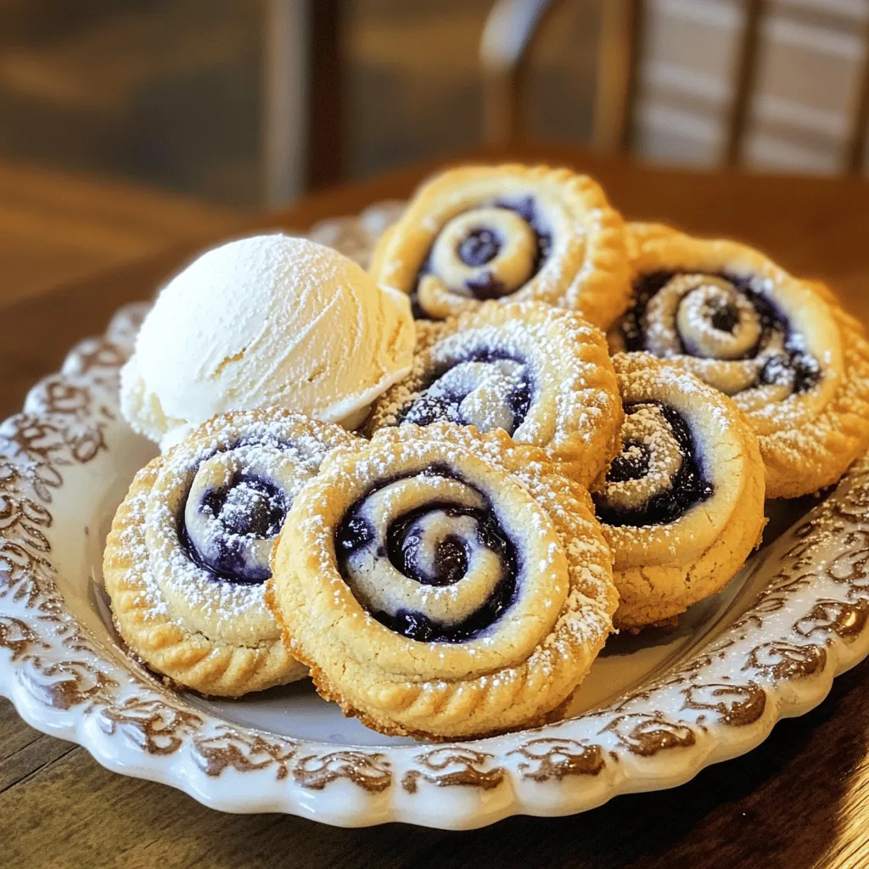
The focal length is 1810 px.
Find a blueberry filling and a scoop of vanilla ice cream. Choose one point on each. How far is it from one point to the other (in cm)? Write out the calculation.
Blueberry filling: pixel (727, 323), depth ≈ 45.6 cm
Scoop of vanilla ice cream: pixel (264, 339), depth ≈ 43.0 cm
Gap in the image plane ≈ 11.5 cm
Depth gap = 45.6 - 43.0 = 2.6 cm
Total distance = sqrt(gap in the image plane^2 + depth gap^2) = sqrt(11.5^2 + 2.6^2) = 11.8 cm
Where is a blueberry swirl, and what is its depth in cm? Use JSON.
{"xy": [444, 582], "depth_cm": 36.8}
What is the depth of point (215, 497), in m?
0.395
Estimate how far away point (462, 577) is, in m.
0.369
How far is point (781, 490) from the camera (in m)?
0.432
